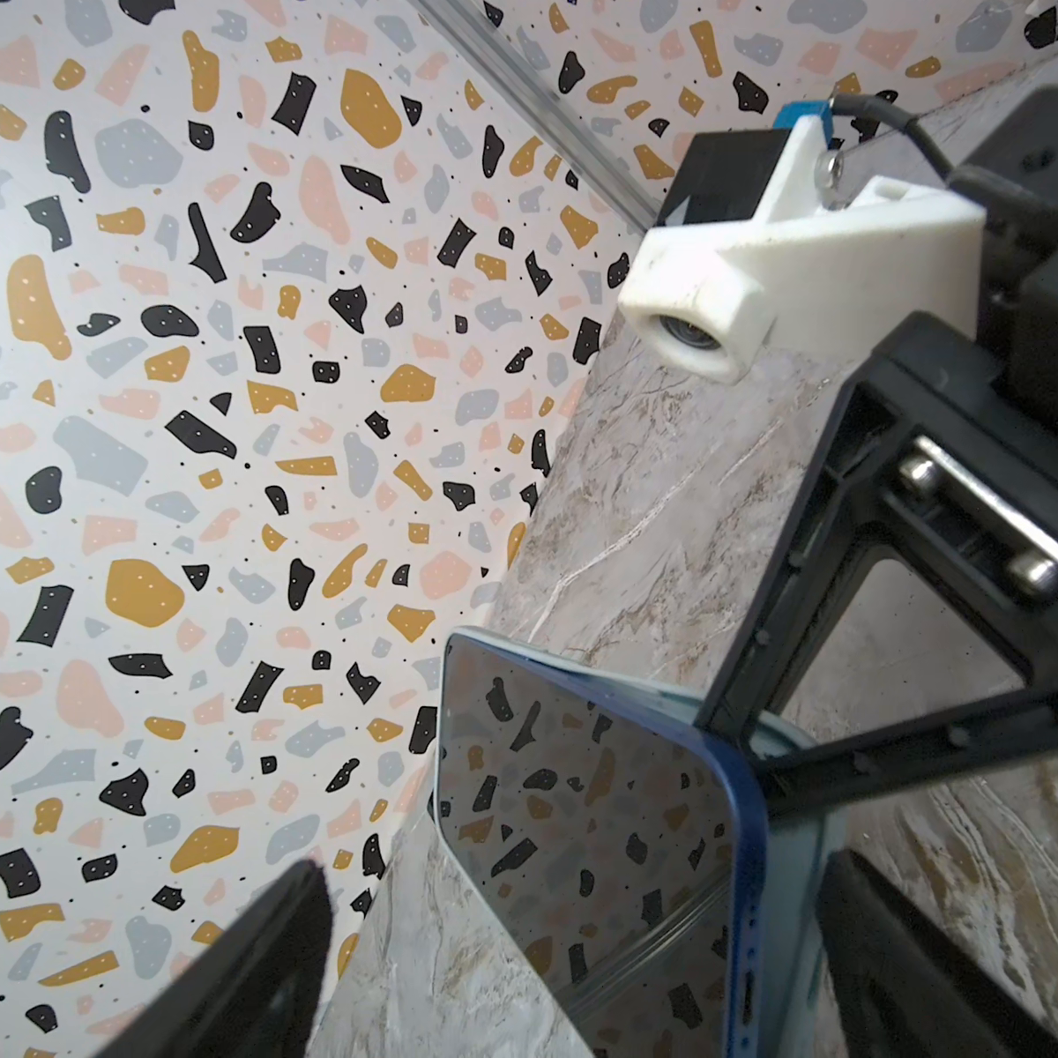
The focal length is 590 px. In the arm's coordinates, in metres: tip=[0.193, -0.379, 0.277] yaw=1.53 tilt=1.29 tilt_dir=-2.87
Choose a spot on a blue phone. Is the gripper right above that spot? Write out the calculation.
Blue phone: pixel (603, 824)
Going straight down, the gripper lands at: (676, 925)
Error right in the image ~ -0.016 m
Error up in the image ~ 0.019 m
Image right, in the arm's axes = (cos(yaw), sin(yaw)) = (cos(1.53), sin(1.53)) = (0.041, 0.999)
Image up, in the arm's axes = (-sin(yaw), cos(yaw)) = (-0.999, 0.041)
Move = error right * image right + error up * image up = -0.016 * (0.041, 0.999) + 0.019 * (-0.999, 0.041) = (-0.020, -0.015) m
Goal = tip + move = (0.193, -0.379) + (-0.020, -0.015) = (0.173, -0.394) m
Distance to move = sqrt((-0.020)**2 + (-0.015)**2) = 0.025 m
Lined up (within 0.02 m)? 0.025 >= 0.02, so no
